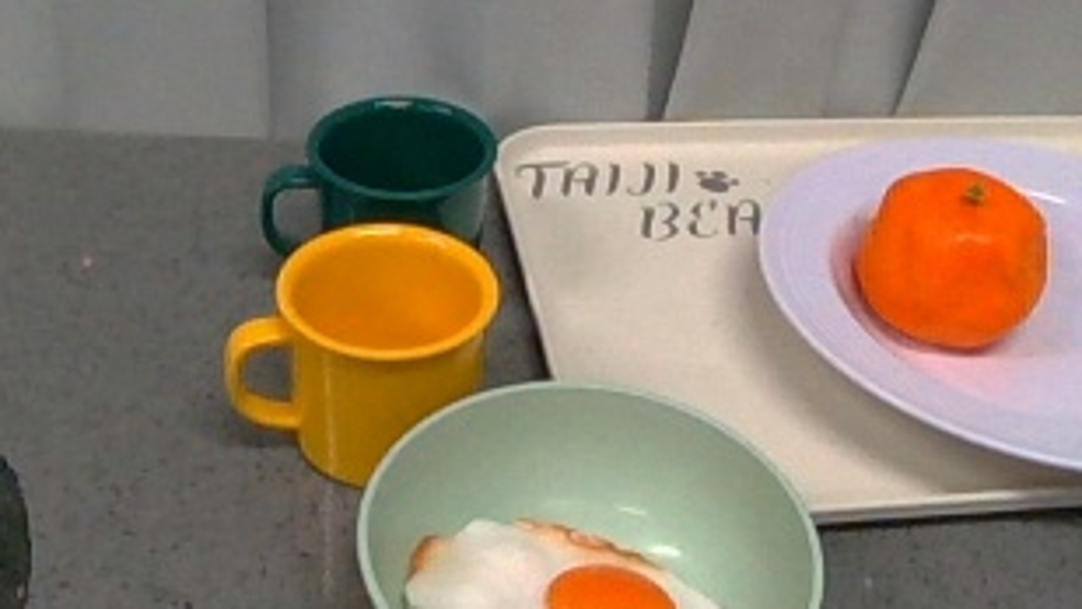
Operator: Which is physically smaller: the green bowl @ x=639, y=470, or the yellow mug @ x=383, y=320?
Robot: The yellow mug
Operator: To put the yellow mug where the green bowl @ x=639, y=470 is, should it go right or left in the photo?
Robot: Right
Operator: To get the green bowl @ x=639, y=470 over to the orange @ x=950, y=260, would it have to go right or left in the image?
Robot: Right
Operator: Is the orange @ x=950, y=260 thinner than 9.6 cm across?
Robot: Yes
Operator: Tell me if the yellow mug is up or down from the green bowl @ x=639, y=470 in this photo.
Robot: Up
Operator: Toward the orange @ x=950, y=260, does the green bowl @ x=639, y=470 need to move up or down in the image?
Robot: Up
